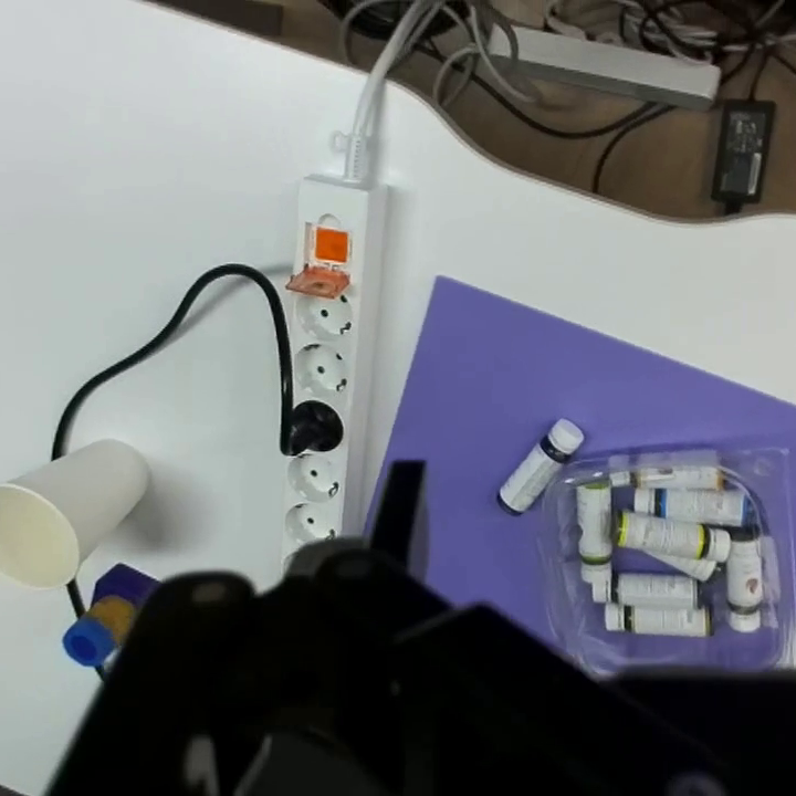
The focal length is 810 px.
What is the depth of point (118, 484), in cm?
63.3
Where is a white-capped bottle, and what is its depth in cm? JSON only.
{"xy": [554, 449], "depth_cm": 55.7}
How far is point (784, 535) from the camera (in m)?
0.523
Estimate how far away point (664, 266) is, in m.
0.522
